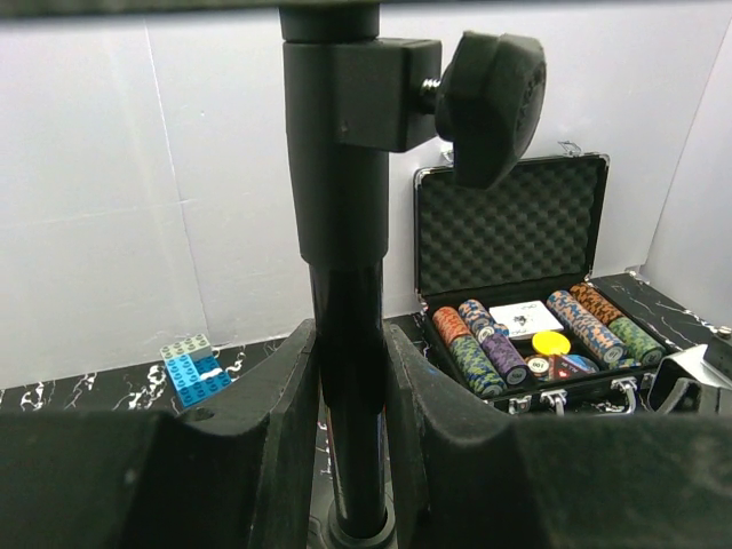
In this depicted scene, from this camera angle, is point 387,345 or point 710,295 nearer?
point 387,345

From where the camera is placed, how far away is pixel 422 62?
82 millimetres

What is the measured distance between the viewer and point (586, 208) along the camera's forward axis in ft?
2.29

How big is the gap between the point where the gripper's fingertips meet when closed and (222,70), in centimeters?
47.8

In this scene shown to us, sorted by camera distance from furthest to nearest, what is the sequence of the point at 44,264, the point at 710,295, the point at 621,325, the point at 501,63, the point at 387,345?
the point at 710,295, the point at 621,325, the point at 44,264, the point at 387,345, the point at 501,63

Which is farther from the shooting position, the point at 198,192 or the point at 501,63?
the point at 198,192

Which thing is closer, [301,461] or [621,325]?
[301,461]

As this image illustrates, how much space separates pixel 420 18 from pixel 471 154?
1.808 feet

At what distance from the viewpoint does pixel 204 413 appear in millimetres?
72

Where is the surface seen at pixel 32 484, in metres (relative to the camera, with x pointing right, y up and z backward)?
(-0.022, -0.014, -0.030)

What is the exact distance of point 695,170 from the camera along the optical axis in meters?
0.71

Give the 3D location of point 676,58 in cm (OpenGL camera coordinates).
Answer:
(46.2, 31.8, -64.2)

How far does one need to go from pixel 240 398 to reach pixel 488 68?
73 millimetres

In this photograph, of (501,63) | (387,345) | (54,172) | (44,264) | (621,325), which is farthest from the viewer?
(621,325)

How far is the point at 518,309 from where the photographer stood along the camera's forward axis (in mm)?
693

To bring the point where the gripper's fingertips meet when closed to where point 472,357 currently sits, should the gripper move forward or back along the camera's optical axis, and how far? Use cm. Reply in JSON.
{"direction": "forward", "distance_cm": 42.9}

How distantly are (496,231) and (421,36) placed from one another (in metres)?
0.30

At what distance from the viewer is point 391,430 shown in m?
0.11

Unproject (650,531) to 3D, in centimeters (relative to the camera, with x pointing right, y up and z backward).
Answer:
(1.9, -1.7, -2.9)

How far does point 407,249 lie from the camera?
696mm

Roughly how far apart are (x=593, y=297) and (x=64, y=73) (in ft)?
2.47

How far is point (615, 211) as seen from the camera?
760mm

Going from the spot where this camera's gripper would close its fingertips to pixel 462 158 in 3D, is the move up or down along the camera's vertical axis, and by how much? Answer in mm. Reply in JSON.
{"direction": "up", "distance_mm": 42}

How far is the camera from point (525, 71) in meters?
0.08

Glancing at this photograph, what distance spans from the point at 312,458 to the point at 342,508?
0.05 m

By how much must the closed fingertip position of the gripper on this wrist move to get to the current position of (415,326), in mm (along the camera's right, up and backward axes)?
(95, -59, -568)

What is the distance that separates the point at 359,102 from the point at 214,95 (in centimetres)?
50.9
